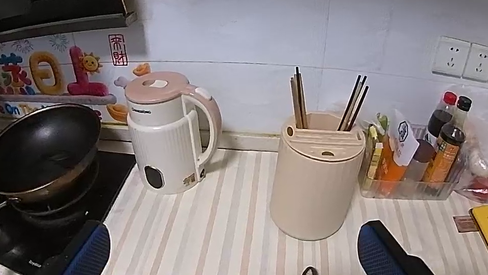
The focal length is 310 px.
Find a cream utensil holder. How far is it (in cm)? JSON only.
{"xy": [314, 180], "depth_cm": 46.7}
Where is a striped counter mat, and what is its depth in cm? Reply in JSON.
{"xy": [219, 230], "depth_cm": 58.5}
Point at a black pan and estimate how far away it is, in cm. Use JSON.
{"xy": [40, 150], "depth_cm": 68.1}
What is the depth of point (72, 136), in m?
0.70
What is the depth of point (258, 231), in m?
0.58
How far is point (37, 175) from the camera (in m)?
0.64
